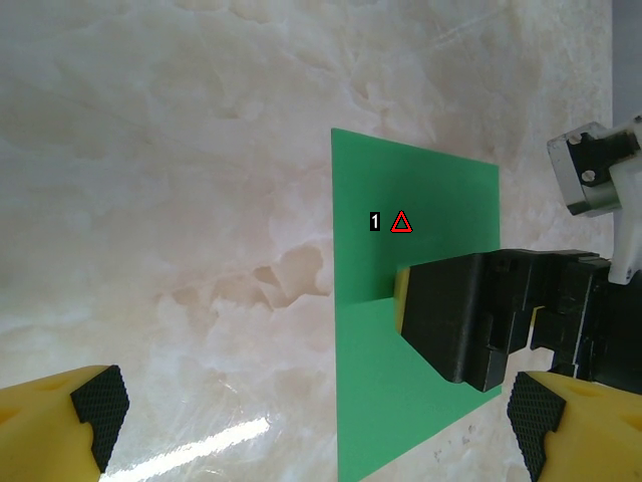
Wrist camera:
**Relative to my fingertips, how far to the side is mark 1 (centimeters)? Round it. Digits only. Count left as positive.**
-5

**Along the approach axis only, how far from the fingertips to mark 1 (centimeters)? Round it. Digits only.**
15

